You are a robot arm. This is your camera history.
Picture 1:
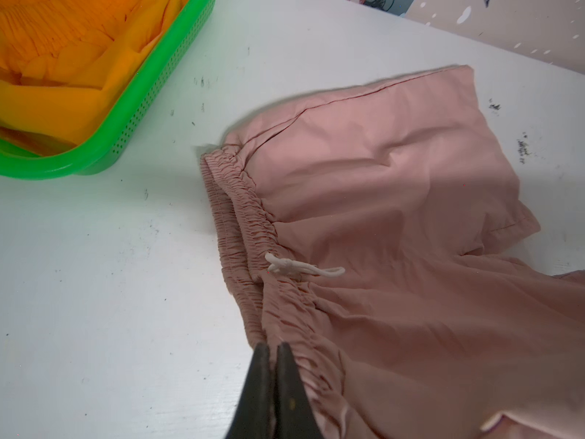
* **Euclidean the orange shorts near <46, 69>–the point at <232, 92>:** 20.2 cm.
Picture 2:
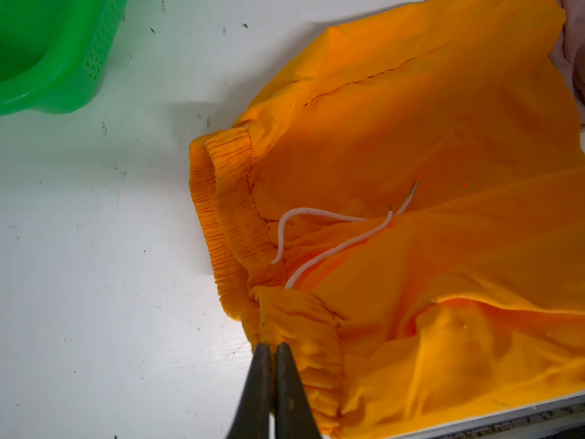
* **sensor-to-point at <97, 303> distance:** 21.9 cm.
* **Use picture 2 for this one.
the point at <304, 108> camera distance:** 26.2 cm.
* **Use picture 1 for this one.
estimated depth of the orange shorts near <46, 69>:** 22.7 cm.
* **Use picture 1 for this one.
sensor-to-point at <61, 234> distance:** 24.5 cm.
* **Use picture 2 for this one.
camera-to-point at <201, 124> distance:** 24.7 cm.
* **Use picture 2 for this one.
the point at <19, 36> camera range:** 19.6 cm.
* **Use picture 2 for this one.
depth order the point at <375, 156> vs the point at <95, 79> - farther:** The point at <375, 156>.
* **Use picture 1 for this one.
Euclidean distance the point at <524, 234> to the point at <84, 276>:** 62.5 cm.
